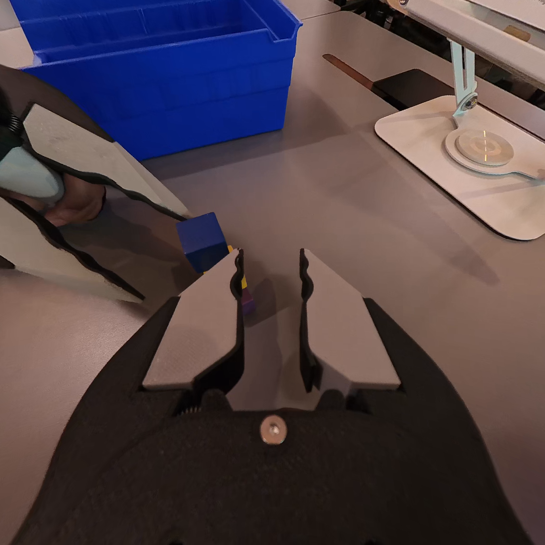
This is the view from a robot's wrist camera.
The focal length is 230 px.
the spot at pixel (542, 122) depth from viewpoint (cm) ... 31.3
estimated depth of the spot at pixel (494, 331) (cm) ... 18.6
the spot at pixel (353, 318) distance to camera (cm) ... 8.4
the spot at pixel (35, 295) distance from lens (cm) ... 20.2
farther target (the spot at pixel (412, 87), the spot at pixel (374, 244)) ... spot at pixel (412, 87)
